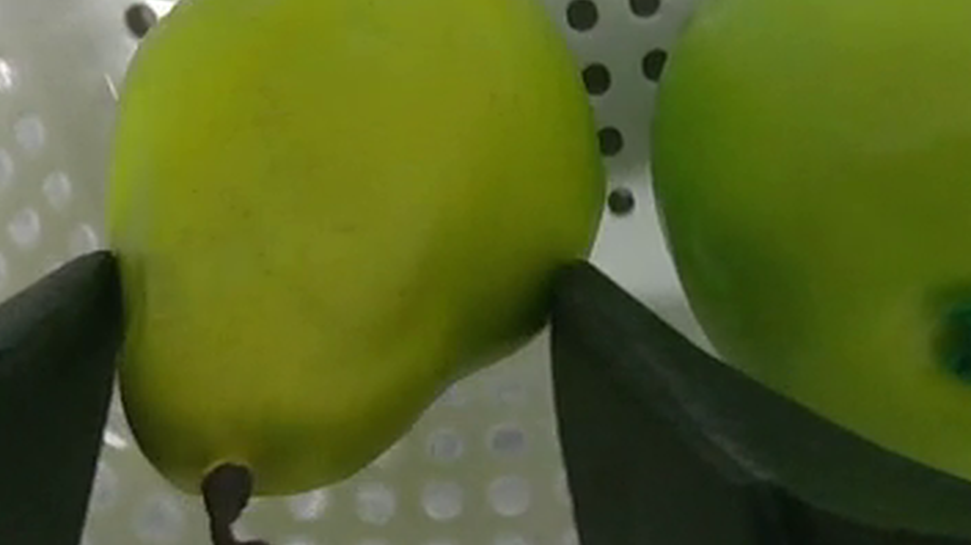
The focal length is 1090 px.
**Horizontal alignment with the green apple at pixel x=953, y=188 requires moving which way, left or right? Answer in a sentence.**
Aligning the TCP with the green apple at pixel x=953, y=188 requires a shift to the right.

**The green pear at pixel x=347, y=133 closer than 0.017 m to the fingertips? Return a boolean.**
False

